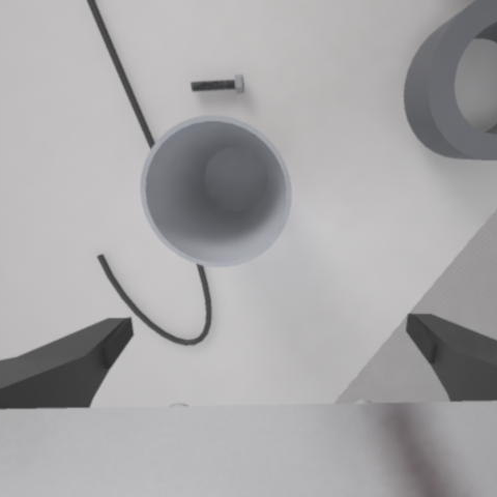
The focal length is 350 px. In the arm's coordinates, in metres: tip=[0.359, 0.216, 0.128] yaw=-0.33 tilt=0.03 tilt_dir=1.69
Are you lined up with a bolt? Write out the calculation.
Bolt: at (220, 85)
Going straight down, the gripper lands at: (271, 220)
Error right in the image ≈ -0.041 m
Error up in the image ≈ 0.113 m
Image right, in the arm's axes = (cos(yaw), sin(yaw)) = (cos(-0.33), sin(-0.33)) = (0.946, -0.324)
Image up, in the arm's axes = (-sin(yaw), cos(yaw)) = (0.324, 0.946)
Move = error right × image right + error up × image up = -0.041 × (0.946, -0.324) + 0.113 × (0.324, 0.946) = (-0.002, 0.120) m
Target = tip + move = (0.359, 0.216) + (-0.002, 0.120) = (0.357, 0.336) m
Length of the move = √((-0.002)² + 0.120²) = 0.120 m
Lined up (within 0.02 m)? 0.120 ≥ 0.02, so no
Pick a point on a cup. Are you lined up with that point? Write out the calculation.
Cup: at (215, 191)
Going straight down, the gripper lands at: (271, 220)
Error right in the image ≈ -0.050 m
Error up in the image ≈ 0.027 m
Image right, in the arm's axes = (cos(yaw), sin(yaw)) = (cos(-0.33), sin(-0.33)) = (0.946, -0.324)
Image up, in the arm's axes = (-sin(yaw), cos(yaw)) = (0.324, 0.946)
Move = error right × image right + error up × image up = -0.050 × (0.946, -0.324) + 0.027 × (0.324, 0.946) = (-0.039, 0.042) m
Target = tip + move = (0.359, 0.216) + (-0.039, 0.042) = (0.320, 0.258) m
Length of the move = √((-0.039)² + 0.042²) = 0.057 m
Lined up (within 0.02 m)? 0.057 ≥ 0.02, so no
